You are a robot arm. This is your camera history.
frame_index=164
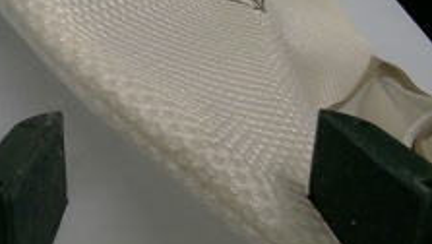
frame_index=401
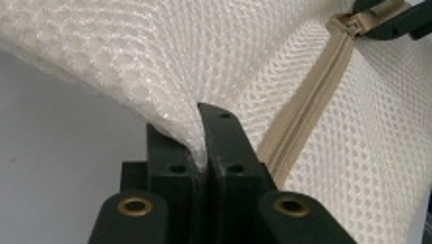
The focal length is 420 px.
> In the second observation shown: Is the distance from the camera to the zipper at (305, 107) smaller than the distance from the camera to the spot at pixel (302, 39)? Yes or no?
Yes.
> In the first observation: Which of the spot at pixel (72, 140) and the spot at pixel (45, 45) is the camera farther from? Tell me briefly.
The spot at pixel (72, 140) is more distant.
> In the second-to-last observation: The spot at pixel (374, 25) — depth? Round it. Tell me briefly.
Roughly 44 cm from the viewpoint.
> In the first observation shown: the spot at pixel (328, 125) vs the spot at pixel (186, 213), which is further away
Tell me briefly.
The spot at pixel (186, 213) lies farther out.
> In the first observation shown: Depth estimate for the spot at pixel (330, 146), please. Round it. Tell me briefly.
It's about 10 cm away.
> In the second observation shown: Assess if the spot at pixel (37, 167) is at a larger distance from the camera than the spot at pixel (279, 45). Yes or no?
No.
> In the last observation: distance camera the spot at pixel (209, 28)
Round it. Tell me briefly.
Roughly 14 cm.
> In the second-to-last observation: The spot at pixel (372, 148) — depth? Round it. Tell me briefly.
Roughly 9 cm.
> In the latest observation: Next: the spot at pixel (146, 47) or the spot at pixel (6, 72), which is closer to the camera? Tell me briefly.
Pretty sure it's the spot at pixel (146, 47).
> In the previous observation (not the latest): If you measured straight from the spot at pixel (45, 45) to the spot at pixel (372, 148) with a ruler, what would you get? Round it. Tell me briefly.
That's roughly 7 cm.
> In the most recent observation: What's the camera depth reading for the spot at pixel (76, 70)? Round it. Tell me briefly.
9 cm, roughly.
